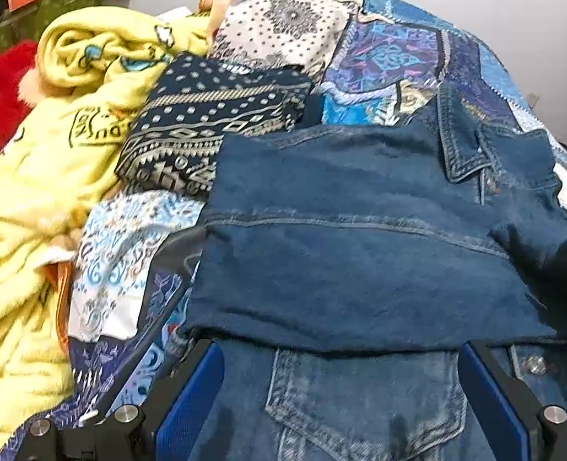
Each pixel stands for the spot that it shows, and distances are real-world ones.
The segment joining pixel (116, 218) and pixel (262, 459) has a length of 250 millimetres.
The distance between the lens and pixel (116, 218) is 297 millimetres.
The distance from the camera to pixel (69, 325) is 262 millimetres.
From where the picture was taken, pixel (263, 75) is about 457 millimetres away.
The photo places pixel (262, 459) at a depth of 135 millimetres.
